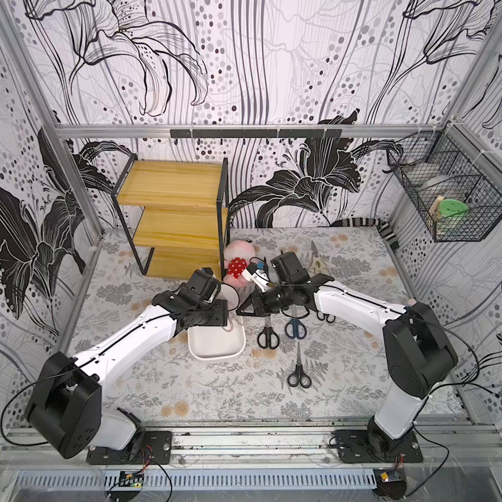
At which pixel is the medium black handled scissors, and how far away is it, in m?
(298, 377), 0.858 m
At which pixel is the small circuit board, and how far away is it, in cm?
(132, 480), 73.9 cm
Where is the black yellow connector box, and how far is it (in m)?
(391, 484), 0.725 m
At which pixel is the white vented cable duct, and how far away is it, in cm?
(303, 479), 71.0 cm
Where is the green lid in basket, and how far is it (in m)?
(448, 207), 0.812 m
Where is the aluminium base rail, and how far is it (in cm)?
(230, 444), 76.7 cm
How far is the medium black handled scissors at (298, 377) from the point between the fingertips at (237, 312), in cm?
25.0
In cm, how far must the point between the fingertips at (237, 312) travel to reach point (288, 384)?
24.4
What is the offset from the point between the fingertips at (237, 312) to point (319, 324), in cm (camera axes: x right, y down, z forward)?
26.2, 5.8, 11.6
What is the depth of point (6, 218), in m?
0.76
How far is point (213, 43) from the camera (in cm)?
78.1
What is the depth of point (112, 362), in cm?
46.4
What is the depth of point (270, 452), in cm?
74.9
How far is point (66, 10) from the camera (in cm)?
72.0
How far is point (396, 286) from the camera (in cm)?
106.1
